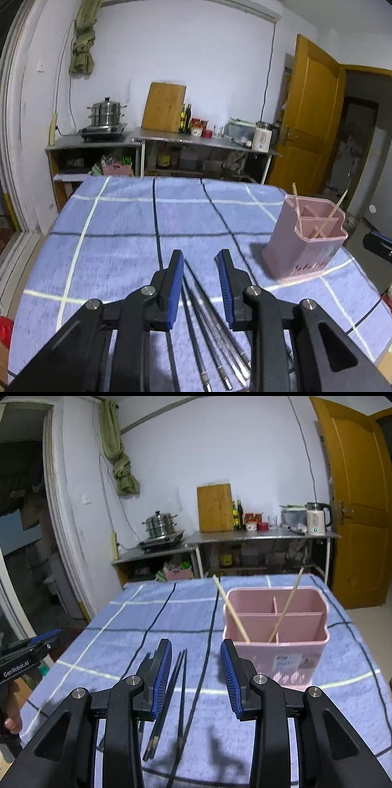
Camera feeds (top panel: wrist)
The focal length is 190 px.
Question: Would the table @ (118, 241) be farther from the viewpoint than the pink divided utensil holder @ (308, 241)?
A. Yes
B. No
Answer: A. Yes

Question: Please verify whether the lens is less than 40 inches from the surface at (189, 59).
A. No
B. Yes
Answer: A. No

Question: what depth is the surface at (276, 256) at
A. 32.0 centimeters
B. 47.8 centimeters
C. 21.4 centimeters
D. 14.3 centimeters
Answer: A. 32.0 centimeters

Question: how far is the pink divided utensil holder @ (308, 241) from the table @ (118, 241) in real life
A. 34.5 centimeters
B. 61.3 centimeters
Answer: A. 34.5 centimeters

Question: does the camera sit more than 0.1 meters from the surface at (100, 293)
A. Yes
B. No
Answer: A. Yes

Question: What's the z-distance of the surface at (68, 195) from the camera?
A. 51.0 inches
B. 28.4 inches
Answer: A. 51.0 inches

